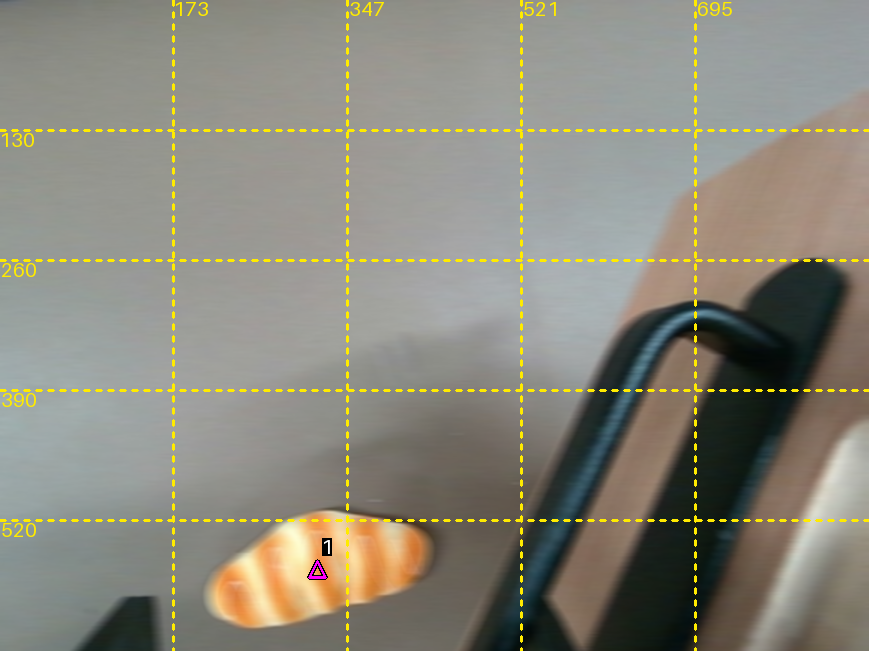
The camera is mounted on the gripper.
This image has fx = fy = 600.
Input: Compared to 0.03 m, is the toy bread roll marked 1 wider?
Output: Yes
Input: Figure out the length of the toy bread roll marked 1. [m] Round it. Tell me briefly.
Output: Physically, the toy bread roll marked 1 is about 0.14 m in length.
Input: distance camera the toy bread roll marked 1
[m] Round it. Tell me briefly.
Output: The z-distance from the camera to the toy bread roll marked 1 is 0.37 m.
